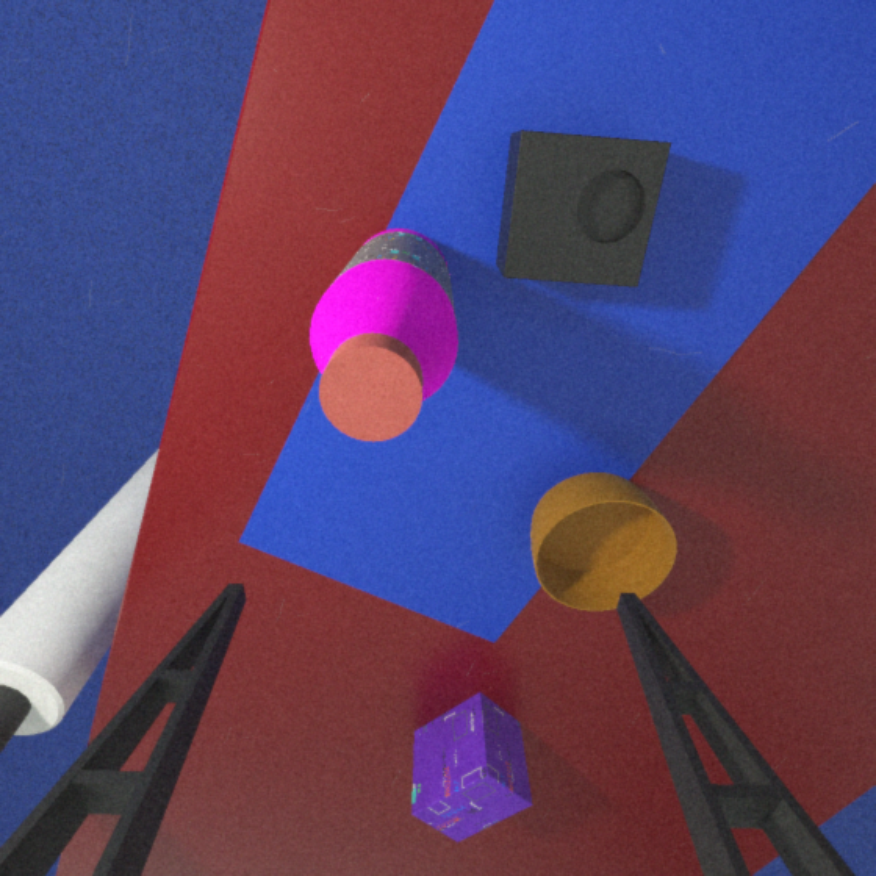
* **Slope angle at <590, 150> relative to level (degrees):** 0
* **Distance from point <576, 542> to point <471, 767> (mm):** 195
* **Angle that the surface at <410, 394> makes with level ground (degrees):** 0
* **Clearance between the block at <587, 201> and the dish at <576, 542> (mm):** 126
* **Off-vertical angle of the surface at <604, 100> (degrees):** 90
